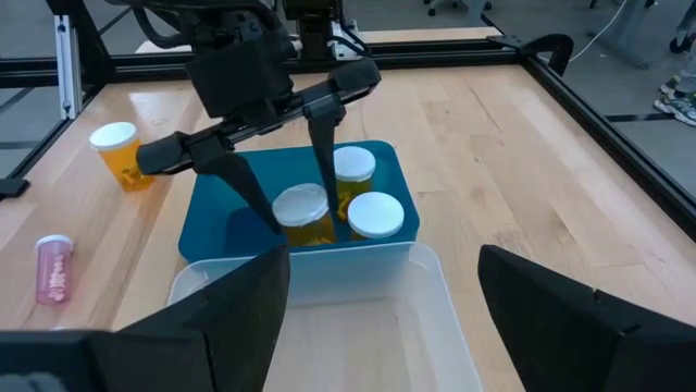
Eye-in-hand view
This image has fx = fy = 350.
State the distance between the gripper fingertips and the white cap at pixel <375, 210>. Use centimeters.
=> 17.2 cm
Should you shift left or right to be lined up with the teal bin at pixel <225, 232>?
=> Left
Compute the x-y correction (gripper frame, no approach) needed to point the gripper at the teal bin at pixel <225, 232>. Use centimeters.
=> Left 13.6 cm; down 10.1 cm
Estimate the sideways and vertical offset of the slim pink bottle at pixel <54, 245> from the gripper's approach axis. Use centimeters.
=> Left 28.0 cm; down 9.7 cm
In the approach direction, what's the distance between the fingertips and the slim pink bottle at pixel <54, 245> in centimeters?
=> 18.6 cm
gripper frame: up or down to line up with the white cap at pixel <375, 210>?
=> Down
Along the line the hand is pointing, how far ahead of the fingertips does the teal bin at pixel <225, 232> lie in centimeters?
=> 22.3 cm
